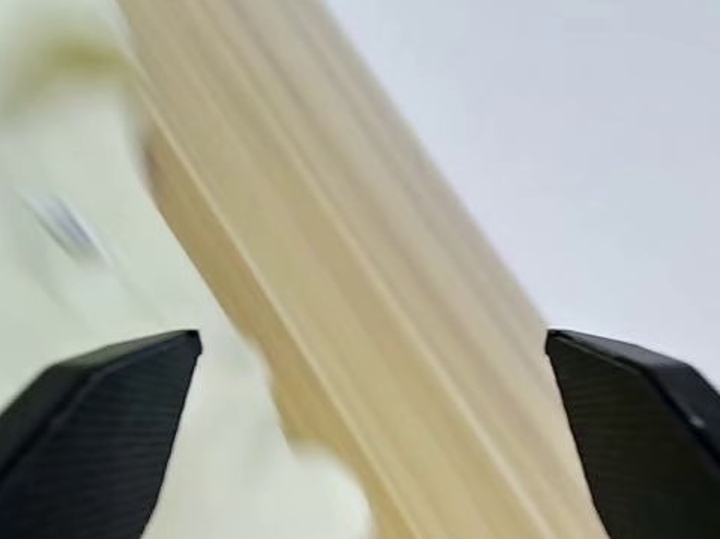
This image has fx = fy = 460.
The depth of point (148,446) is 7.7 cm.
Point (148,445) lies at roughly 7.7 cm from the camera.
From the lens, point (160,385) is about 8.1 cm away.
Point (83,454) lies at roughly 6.0 cm from the camera.
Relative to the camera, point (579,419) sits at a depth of 8.8 cm.
